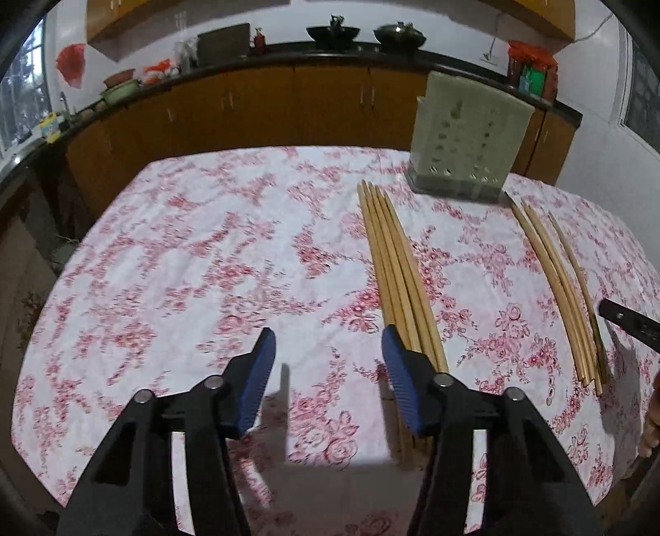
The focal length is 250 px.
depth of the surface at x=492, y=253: 219 mm.
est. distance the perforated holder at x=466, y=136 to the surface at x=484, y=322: 192 mm.
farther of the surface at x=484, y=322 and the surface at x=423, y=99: The surface at x=423, y=99.
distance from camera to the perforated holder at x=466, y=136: 218 mm.
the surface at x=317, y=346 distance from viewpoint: 159 mm.
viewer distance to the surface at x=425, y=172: 263 mm.
